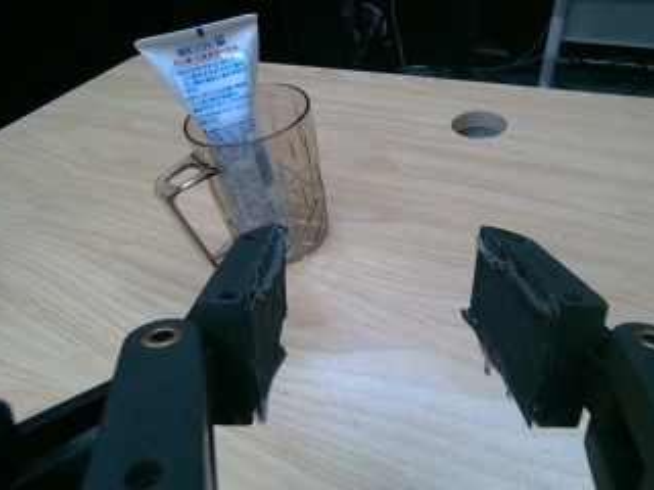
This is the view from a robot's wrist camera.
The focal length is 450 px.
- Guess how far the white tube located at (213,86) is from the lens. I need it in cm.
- 23.8 centimetres
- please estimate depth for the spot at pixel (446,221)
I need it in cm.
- 31.9 centimetres
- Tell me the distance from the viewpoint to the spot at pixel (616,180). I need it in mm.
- 323 millimetres
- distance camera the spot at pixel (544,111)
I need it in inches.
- 16.0 inches
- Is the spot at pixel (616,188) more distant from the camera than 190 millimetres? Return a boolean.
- True
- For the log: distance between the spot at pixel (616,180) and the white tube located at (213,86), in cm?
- 29.2 centimetres
